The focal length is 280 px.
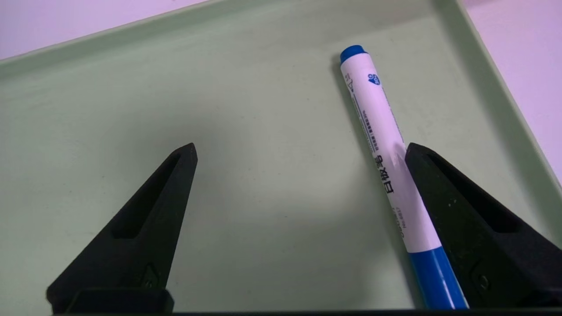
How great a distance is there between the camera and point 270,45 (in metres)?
0.171

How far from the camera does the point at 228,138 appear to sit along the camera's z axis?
0.158m

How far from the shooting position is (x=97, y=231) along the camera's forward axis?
150 millimetres

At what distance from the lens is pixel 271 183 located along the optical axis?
15.0cm

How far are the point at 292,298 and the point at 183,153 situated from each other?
0.086 metres

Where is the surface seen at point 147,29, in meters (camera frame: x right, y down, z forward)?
(-0.081, -0.080, 0.172)

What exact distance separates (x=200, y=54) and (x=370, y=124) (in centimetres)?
10.9

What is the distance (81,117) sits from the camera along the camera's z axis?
6.56 inches

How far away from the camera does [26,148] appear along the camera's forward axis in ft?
0.537

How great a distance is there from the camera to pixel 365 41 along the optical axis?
0.549ft

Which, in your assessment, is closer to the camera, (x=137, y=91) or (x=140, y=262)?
(x=140, y=262)

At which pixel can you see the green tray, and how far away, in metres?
(220, 87), 0.166 metres

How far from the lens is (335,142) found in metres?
0.153

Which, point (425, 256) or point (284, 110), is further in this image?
point (284, 110)

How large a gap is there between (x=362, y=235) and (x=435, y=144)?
0.062m

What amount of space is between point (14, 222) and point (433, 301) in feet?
0.708

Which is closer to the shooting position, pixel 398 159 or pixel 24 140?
pixel 398 159

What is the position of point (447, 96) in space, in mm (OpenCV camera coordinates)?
(92, -35, 155)
